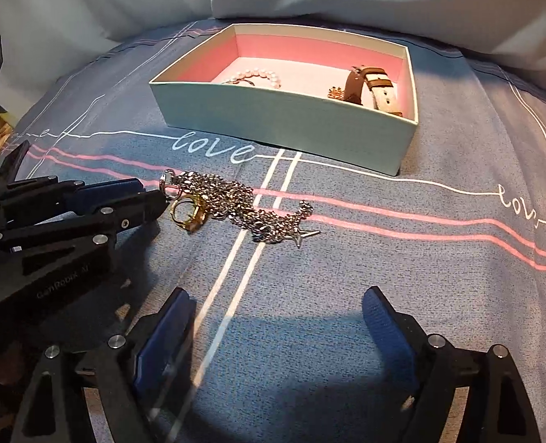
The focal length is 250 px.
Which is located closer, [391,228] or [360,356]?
[360,356]

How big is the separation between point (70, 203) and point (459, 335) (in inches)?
9.05

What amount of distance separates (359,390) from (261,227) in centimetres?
10.4

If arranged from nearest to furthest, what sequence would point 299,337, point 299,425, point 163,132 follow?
point 299,425, point 299,337, point 163,132

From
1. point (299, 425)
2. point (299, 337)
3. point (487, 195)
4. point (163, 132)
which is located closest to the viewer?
point (299, 425)

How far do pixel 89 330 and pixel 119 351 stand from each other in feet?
0.259

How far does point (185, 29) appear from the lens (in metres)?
0.385

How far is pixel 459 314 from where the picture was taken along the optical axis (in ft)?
0.319

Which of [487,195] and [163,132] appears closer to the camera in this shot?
[487,195]

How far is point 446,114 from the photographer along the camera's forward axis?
18.9cm

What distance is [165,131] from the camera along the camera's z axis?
19.8 cm

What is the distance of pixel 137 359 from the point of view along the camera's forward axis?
0.202 ft

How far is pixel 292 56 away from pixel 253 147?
0.154 metres

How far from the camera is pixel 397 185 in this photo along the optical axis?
0.154 meters

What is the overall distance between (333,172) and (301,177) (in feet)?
0.072

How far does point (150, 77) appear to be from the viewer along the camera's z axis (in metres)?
0.283

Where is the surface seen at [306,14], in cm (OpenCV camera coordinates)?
(5.4, -33.7, 30.5)

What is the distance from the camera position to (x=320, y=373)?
0.098 metres

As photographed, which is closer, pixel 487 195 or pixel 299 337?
pixel 299 337

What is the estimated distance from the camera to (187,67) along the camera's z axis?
195 mm

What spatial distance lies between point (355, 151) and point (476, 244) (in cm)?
10.1

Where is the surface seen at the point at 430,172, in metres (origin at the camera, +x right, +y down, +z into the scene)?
(0.113, -0.035, 0.153)

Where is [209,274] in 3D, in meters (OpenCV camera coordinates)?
(-0.035, 0.029, 0.134)
